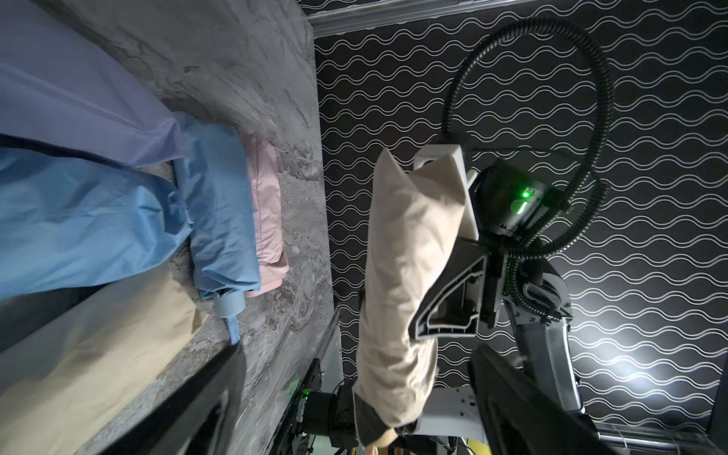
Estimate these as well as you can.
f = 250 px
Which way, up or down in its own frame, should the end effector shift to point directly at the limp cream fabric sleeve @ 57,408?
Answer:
Down.
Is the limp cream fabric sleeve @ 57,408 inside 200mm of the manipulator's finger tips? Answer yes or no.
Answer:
Yes.
